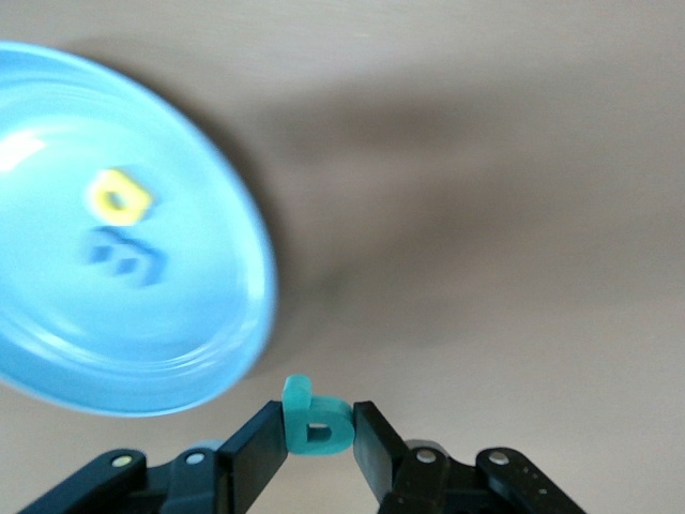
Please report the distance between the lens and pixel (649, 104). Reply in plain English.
Pixel (649, 104) sits about 17.8 cm away.
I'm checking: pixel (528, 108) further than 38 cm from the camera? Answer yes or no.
no
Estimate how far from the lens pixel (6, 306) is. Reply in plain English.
It's about 23.2 cm away.
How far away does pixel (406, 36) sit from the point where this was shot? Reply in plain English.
Estimated at 17.1 cm.
